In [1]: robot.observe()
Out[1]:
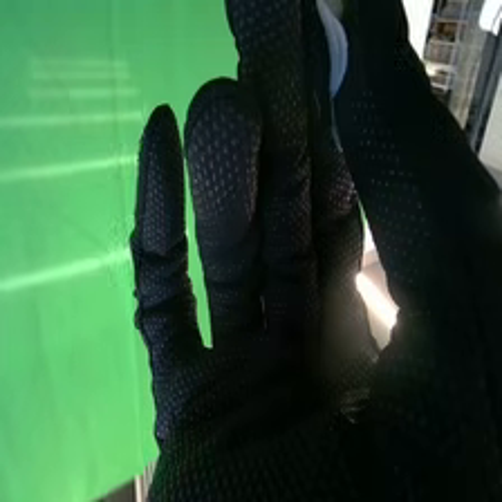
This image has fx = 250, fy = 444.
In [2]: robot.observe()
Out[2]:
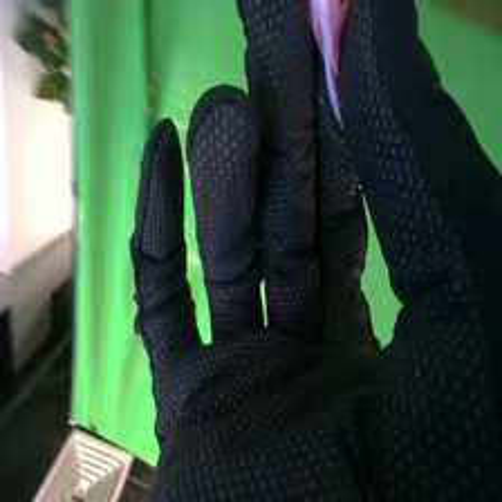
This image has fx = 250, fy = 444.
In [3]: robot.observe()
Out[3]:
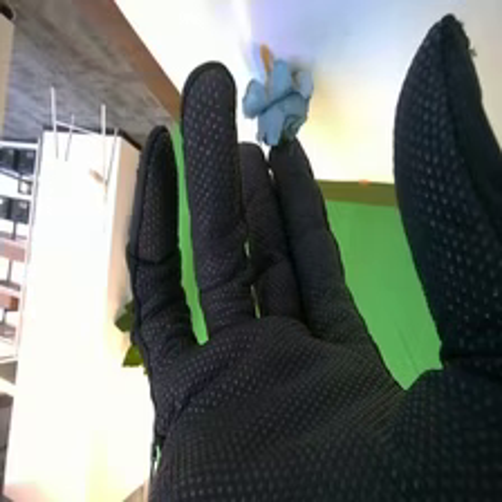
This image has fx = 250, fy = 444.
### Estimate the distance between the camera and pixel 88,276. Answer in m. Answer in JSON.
{"value_m": 2.908}

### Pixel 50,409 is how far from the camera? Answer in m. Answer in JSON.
{"value_m": 2.878}

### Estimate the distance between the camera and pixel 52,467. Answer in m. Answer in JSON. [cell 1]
{"value_m": 0.831}

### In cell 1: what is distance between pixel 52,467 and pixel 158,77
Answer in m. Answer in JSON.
{"value_m": 0.796}

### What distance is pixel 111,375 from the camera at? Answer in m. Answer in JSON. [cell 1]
{"value_m": 0.832}

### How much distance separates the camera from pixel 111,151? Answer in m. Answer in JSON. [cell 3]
{"value_m": 2.970}

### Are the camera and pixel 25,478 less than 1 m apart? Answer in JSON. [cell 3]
{"value": false}

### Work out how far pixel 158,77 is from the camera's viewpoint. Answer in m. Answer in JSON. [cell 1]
{"value_m": 0.684}

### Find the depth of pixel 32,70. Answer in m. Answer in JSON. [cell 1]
{"value_m": 0.567}

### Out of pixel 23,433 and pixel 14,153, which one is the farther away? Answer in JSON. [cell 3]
{"value": "pixel 14,153"}

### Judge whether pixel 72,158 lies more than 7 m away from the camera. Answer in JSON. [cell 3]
{"value": false}

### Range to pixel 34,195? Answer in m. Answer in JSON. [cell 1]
{"value_m": 0.625}

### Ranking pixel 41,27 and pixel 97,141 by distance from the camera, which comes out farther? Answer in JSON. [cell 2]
{"value": "pixel 41,27"}

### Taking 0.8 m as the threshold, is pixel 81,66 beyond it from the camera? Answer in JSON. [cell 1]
{"value": false}

